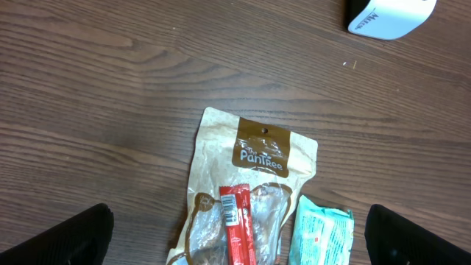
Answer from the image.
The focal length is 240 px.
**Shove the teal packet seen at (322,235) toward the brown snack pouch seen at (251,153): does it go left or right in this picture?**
Left

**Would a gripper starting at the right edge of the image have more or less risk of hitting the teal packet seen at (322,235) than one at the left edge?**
More

